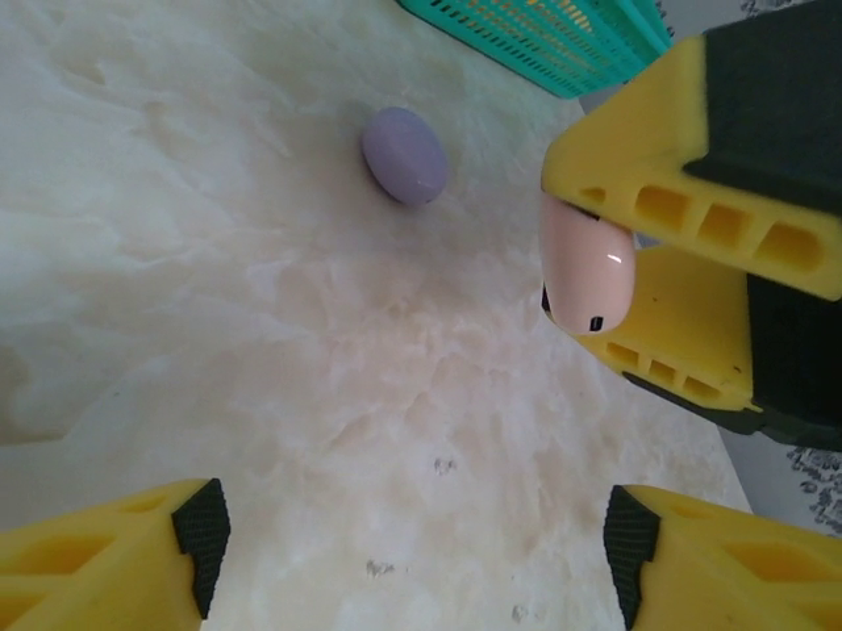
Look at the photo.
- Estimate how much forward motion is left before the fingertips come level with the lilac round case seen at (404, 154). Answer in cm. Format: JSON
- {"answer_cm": 18.1}
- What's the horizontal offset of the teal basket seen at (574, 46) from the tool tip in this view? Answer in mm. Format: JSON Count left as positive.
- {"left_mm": -127}
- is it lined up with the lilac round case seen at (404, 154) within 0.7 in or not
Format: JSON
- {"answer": false}
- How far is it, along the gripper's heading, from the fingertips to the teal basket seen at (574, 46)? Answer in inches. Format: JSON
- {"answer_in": 15.8}
